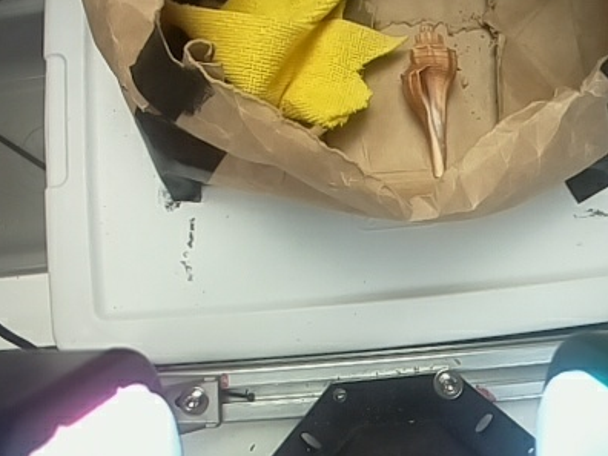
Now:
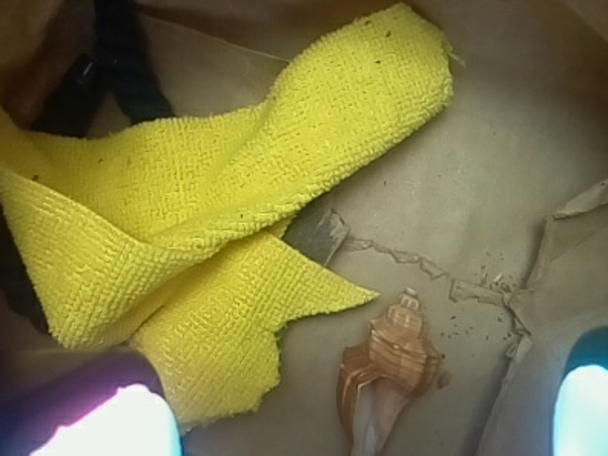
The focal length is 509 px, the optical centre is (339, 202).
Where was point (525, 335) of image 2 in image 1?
[499, 33]
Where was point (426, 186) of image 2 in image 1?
out of view
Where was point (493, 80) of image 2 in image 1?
out of view
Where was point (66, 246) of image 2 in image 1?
[234, 37]
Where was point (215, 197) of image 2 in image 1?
[298, 6]
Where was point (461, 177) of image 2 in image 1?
out of view
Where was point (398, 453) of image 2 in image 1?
[455, 125]
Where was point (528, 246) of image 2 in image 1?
out of view
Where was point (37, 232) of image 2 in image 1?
[216, 35]
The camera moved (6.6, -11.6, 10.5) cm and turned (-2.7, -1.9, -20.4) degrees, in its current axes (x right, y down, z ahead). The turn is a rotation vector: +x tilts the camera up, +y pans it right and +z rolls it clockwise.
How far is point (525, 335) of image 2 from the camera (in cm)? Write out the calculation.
Same point in image 1: (499, 33)
Lens distortion: small
Corrected for the turn = (499, 33) rotated by (2.7, 1.9, 20.4) degrees = (575, 76)
Parallax in y = 76 - 335 = -259 px
Pixels from centre = 76 - 202 = -126 px
Depth = (focal length × move down - pixels from centre × move ahead) / parallax = (509 × (-11.6) - (-126) × 10.5) / (-259) = (-5904.4 - (-1323)) / (-259) = -4581.4 / (-259) = 17.7 cm
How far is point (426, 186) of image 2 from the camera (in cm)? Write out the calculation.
Same point in image 1: out of view, so can't triangulate
Depth by eye ≈ 18.1 cm
